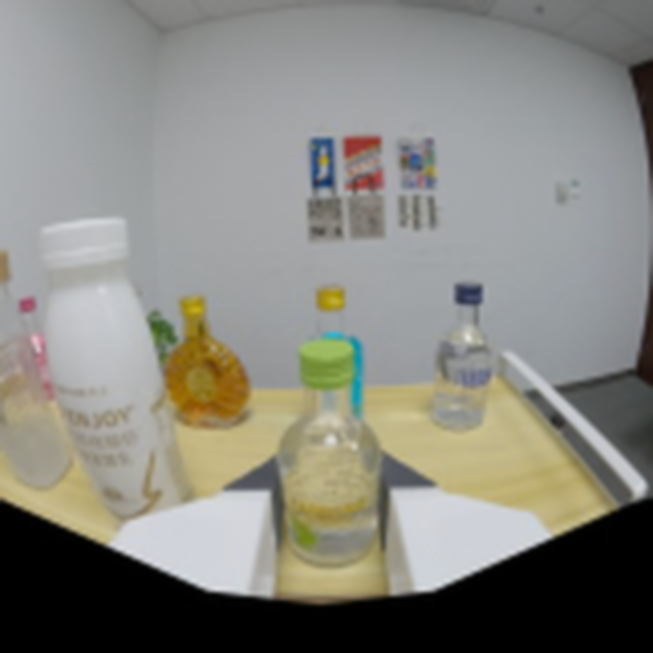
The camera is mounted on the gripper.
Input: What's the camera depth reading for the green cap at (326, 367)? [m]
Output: 0.11 meters.
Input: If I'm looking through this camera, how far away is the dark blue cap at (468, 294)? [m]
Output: 0.21 meters.
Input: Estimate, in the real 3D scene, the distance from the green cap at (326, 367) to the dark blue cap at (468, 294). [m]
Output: 0.13 meters.
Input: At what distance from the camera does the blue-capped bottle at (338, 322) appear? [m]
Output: 0.22 meters.
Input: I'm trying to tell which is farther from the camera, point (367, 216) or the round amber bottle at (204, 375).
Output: Point (367, 216).
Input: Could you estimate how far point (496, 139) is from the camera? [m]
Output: 1.64 meters.
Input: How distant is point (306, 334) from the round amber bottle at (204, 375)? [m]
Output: 1.78 meters.
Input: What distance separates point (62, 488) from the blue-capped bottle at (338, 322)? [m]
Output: 0.21 meters.
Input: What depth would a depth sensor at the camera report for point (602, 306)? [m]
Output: 1.91 meters.
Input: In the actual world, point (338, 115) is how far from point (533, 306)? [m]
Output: 1.61 meters.
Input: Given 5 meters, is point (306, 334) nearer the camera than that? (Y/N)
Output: Y.
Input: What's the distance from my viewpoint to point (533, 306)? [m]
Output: 1.92 meters.
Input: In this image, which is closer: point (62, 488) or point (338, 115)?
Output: Point (62, 488).
